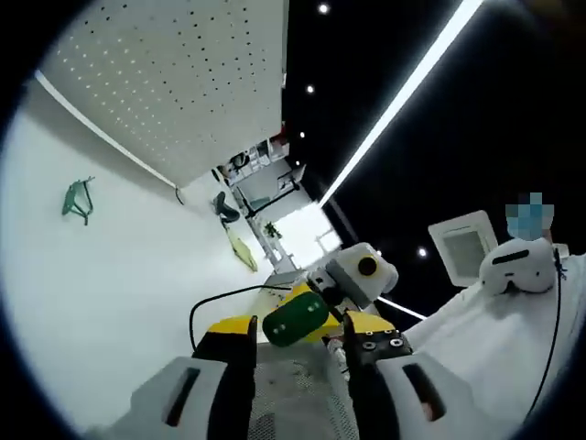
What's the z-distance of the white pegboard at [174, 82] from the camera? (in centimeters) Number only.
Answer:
21.0
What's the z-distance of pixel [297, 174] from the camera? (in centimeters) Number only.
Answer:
230.6
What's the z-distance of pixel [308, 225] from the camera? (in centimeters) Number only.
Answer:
609.1
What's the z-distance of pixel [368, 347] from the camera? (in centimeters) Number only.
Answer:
6.5
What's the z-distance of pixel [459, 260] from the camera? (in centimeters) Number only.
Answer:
168.8
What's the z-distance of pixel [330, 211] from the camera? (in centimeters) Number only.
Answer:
608.8
